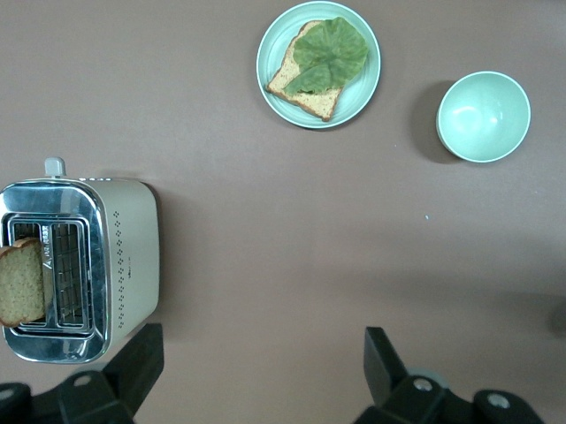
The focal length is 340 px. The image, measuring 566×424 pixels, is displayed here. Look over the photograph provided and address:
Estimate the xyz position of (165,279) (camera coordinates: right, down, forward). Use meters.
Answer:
(-0.219, 0.116, 0.623)

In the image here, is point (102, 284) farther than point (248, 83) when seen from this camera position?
No

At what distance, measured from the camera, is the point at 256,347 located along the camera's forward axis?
62.6cm

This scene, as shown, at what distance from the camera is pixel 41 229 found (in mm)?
440

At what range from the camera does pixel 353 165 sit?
1.909 ft

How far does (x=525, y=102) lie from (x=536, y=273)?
0.29 m

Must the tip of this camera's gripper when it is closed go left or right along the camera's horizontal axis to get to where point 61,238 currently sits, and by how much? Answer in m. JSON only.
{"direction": "left", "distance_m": 0.284}

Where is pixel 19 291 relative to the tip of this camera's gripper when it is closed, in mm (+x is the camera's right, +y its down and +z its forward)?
(-328, 34, 267)

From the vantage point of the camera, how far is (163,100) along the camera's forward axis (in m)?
0.59

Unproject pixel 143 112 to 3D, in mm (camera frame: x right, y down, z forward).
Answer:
(-247, -180, 594)

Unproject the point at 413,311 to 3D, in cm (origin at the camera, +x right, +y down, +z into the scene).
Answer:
(22.5, 16.8, 60.1)

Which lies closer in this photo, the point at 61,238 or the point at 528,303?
the point at 61,238

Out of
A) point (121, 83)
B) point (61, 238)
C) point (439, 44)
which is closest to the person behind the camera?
point (61, 238)

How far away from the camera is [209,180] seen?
0.60m

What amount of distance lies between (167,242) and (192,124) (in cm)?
21.4

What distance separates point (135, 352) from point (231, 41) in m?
0.57

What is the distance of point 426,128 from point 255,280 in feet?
1.29

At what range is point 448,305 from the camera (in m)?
0.60

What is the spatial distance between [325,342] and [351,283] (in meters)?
0.12

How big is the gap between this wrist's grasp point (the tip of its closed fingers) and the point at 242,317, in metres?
0.48

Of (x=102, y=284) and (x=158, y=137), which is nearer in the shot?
(x=102, y=284)

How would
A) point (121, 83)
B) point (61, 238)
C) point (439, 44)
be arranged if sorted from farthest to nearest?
1. point (121, 83)
2. point (439, 44)
3. point (61, 238)

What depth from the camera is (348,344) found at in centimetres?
61.5

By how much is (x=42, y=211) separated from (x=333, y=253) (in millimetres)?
434

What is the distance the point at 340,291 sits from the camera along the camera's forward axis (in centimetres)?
60.6

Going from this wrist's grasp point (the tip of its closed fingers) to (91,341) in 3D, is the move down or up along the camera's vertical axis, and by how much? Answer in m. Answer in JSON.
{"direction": "down", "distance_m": 0.107}

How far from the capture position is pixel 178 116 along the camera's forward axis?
0.59 metres
